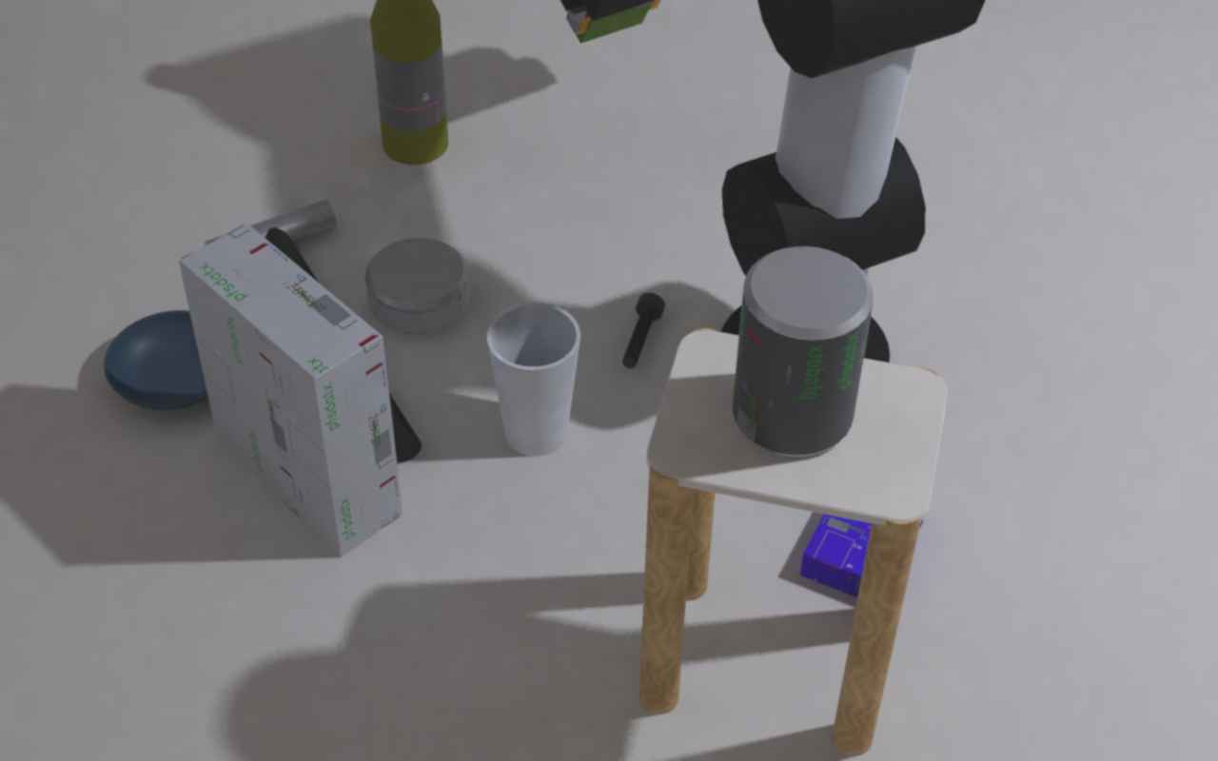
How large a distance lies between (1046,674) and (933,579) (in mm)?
109

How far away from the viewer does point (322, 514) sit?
54.14 inches

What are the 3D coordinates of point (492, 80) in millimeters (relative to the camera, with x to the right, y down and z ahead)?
(-110, -283, 1770)

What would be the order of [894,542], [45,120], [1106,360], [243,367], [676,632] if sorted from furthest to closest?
[45,120], [1106,360], [243,367], [676,632], [894,542]

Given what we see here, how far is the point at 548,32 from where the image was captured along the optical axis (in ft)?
5.972

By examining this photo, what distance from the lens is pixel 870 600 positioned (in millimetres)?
1157

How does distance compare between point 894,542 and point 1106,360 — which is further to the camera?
point 1106,360

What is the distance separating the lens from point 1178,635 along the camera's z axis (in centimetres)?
135.6

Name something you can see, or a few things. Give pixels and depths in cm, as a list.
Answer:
- can (800, 350): 105.4 cm
- cup (540, 388): 139.2 cm

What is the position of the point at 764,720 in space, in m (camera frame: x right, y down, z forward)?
(0.108, 0.236, 1.304)

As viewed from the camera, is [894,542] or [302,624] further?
[302,624]

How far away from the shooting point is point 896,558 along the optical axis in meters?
1.120

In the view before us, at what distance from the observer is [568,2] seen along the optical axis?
1575 mm

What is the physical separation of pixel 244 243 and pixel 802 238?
39.6 cm

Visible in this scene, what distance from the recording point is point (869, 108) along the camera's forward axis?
125.6 centimetres

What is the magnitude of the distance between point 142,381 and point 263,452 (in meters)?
0.163

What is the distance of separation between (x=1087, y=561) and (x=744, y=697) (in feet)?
0.944

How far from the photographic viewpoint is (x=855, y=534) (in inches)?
54.33
